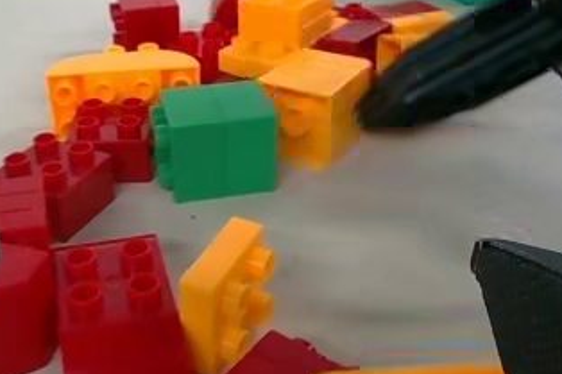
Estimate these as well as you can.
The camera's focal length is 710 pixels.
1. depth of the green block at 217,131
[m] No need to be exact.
about 0.23 m
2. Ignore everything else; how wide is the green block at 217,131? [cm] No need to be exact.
about 4 cm
